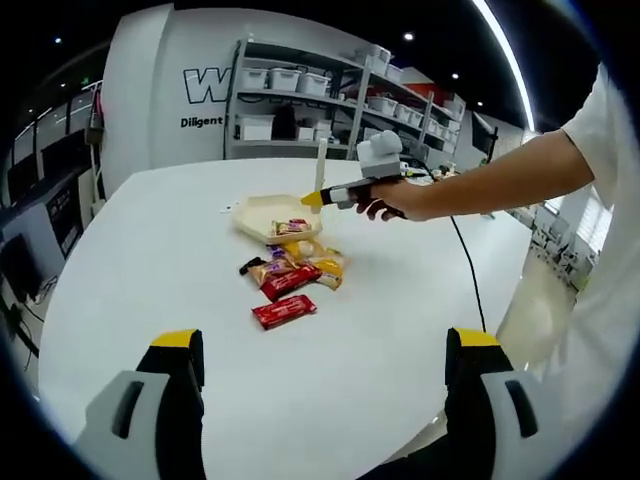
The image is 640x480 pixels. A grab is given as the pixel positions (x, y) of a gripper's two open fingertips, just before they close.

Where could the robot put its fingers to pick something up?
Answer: [[270, 302], [287, 328]]

